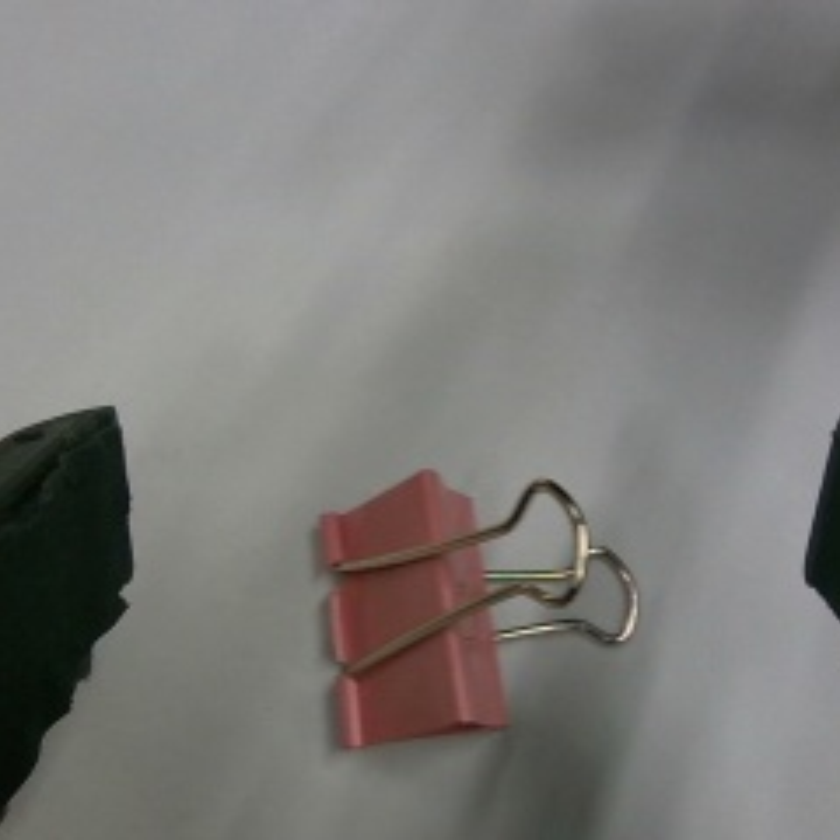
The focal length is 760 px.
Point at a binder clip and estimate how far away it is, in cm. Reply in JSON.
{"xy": [418, 593], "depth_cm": 12.6}
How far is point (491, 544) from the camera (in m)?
0.149
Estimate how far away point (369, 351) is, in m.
0.167
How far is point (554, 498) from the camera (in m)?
0.152
